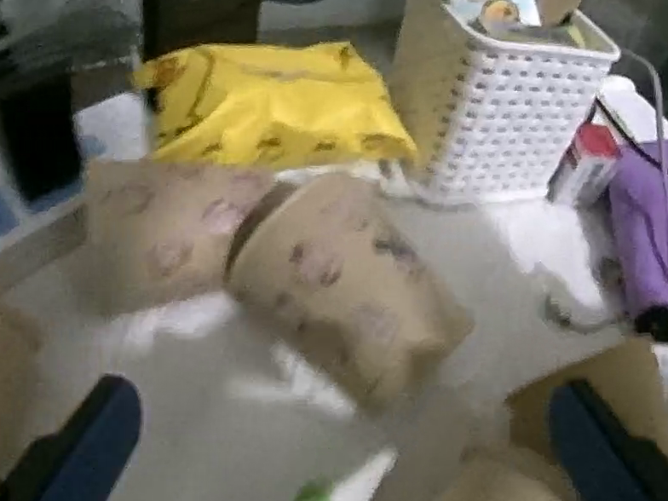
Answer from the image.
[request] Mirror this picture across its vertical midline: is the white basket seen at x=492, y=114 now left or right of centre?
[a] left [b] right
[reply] [a] left
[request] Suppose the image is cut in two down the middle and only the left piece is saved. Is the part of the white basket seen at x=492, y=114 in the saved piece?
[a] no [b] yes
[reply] [a] no
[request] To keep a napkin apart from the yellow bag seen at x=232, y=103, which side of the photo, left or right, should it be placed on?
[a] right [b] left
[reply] [a] right
